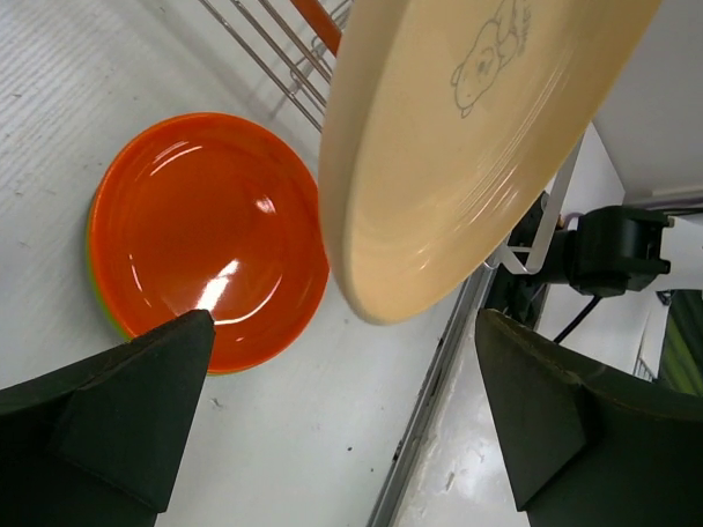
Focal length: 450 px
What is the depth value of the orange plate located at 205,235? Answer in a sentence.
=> From the viewpoint of this photo, the orange plate located at 205,235 is 0.278 meters away.
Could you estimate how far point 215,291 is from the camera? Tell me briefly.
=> Point 215,291 is at a depth of 0.281 meters.
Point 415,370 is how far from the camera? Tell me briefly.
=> The distance from the camera to point 415,370 is 0.423 meters.
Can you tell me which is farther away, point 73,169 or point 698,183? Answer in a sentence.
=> Comparing point 698,183 and point 73,169, the more distant object is point 698,183.
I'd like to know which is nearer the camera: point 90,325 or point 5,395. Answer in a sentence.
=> Of point 90,325 and point 5,395, the camera is closer to point 5,395.
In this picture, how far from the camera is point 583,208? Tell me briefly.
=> From the lens, point 583,208 is about 0.672 meters away.
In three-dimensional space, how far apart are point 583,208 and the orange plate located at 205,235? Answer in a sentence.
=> The vector from point 583,208 to the orange plate located at 205,235 has a length of 0.593 meters.
